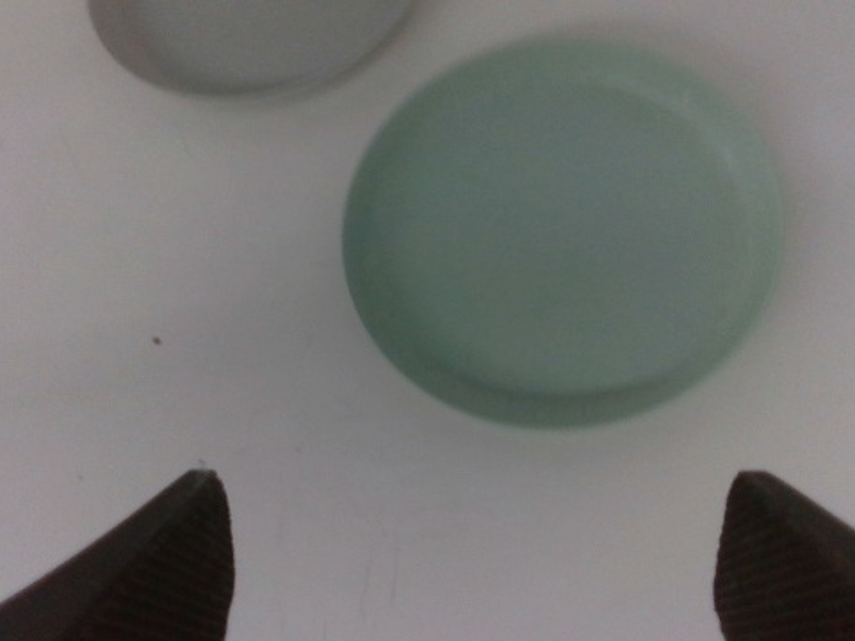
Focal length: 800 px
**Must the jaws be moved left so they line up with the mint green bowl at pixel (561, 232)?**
no

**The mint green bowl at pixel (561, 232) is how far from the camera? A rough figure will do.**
roughly 36 cm

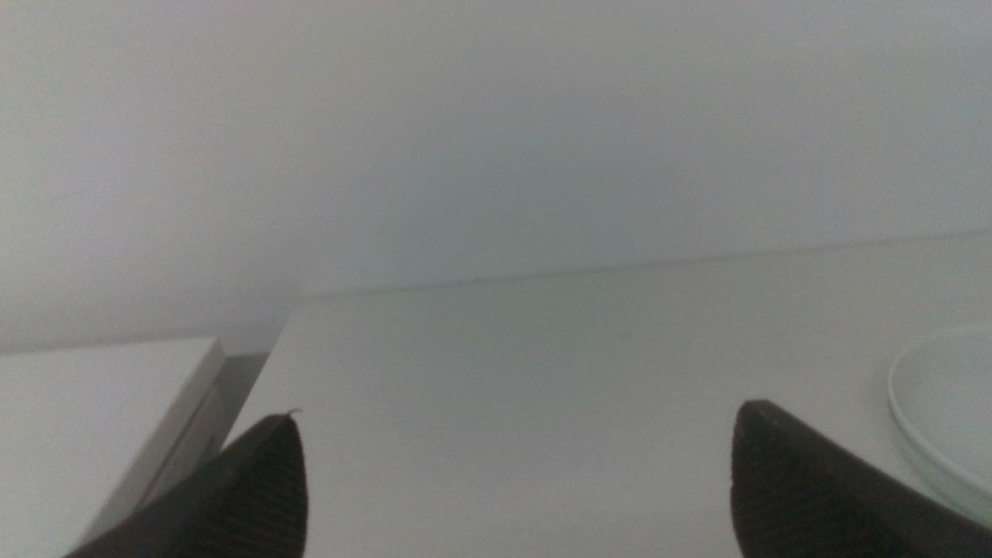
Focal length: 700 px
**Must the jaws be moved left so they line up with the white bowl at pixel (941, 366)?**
no

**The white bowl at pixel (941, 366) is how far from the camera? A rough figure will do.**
roughly 46 cm

